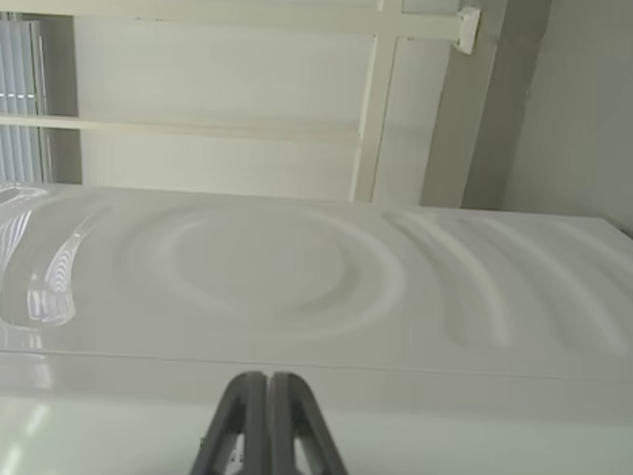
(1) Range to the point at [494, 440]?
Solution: Roughly 405 mm.
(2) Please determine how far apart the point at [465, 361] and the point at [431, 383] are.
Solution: roughly 33 mm
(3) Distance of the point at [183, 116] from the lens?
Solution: Approximately 1159 mm.
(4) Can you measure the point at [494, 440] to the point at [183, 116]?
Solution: Approximately 890 mm.
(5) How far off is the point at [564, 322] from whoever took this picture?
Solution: 498 mm.
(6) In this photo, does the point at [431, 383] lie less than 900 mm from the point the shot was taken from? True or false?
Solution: True.
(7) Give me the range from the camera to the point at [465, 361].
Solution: It's about 436 mm away.
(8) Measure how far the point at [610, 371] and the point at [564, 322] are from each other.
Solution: Approximately 55 mm.
